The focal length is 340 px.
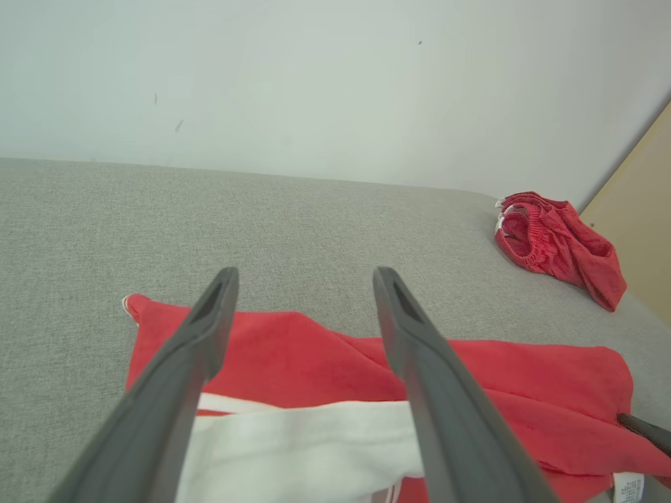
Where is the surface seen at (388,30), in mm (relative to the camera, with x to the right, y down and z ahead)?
(83, -345, 536)

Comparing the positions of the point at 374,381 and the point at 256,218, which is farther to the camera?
the point at 256,218

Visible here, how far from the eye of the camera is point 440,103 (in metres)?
0.659

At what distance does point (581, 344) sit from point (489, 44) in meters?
0.544

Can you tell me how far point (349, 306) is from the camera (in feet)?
0.906

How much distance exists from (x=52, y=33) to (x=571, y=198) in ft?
4.203

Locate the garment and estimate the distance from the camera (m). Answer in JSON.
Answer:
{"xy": [309, 348], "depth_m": 0.203}

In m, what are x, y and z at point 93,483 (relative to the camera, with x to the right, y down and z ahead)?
(-0.036, 0.035, 0.044)

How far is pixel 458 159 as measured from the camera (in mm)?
772

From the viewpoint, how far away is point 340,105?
572 mm

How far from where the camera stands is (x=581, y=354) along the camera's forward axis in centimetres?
30.4

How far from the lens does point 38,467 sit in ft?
0.439

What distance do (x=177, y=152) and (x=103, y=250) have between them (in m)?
0.304

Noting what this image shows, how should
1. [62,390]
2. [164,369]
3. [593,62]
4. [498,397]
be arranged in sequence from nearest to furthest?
1. [164,369]
2. [62,390]
3. [498,397]
4. [593,62]

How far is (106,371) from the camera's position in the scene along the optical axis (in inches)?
6.89

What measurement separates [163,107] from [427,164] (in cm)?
52.3

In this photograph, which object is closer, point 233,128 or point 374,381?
point 374,381

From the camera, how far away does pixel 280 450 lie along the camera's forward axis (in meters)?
0.129
